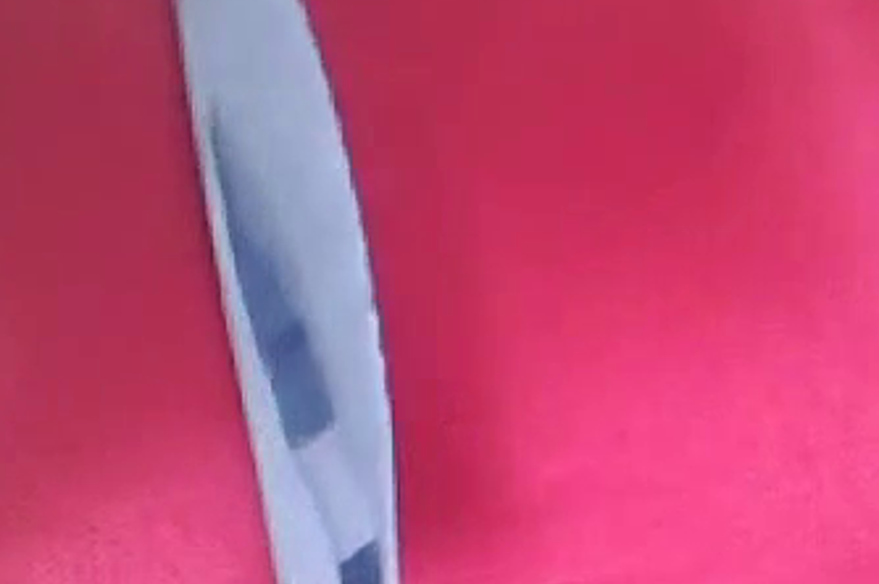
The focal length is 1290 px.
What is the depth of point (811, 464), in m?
0.144
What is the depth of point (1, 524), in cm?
13.6
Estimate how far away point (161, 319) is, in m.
0.142
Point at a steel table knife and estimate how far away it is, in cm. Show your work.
Pixel: (290, 301)
Opposite edges: (227, 330), (375, 302)
Span in the image = √((375 − 227)² + (330 − 302)²) = 151 px
Actual span ≈ 1.6 cm
Depth = focal length × actual span ÷ span in the image = 1290 × 1.6 ÷ 151 = 13.7 cm
